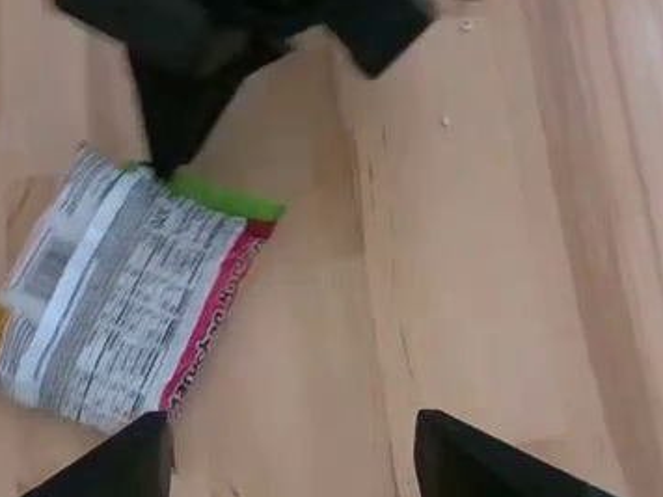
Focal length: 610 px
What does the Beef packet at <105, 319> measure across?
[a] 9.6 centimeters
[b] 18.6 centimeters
[a]
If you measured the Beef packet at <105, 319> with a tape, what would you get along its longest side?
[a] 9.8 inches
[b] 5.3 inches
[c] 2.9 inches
[b]
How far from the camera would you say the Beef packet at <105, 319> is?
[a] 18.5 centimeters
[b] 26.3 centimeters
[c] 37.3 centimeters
[b]
